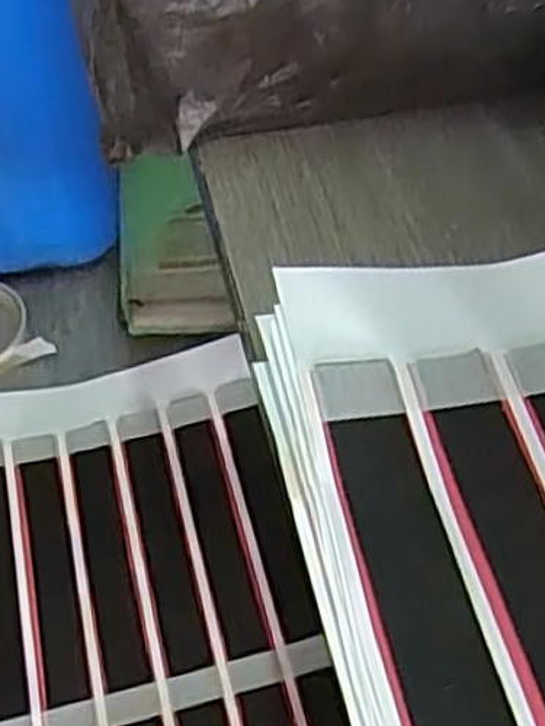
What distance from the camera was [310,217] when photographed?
393mm

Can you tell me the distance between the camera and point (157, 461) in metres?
0.675

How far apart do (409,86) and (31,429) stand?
14.67 inches

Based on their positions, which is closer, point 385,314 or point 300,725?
point 385,314

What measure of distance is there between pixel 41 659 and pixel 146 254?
0.884 feet

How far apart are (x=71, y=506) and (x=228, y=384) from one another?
0.132 m

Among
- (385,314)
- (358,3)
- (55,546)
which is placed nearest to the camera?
(385,314)

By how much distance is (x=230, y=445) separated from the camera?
0.671 m

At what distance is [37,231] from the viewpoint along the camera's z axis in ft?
2.435

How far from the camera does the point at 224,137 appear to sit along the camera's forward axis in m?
0.428

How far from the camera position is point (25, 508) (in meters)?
0.658

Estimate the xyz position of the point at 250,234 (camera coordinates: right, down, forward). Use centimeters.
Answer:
(-0.9, -5.1, 38.6)

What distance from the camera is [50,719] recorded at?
1.845ft

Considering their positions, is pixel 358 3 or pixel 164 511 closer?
pixel 358 3

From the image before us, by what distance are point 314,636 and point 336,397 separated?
0.319 m

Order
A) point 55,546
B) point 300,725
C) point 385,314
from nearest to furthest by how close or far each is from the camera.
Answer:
point 385,314
point 300,725
point 55,546

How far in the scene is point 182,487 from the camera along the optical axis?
0.660m

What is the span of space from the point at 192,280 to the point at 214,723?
287 millimetres

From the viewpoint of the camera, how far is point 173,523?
65.2cm

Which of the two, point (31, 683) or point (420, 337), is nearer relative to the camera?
point (420, 337)

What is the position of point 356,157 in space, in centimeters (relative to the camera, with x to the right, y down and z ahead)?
(3.7, -8.9, 41.5)

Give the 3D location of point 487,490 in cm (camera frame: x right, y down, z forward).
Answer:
(10.3, 6.0, 47.0)

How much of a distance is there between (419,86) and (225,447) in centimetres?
31.7
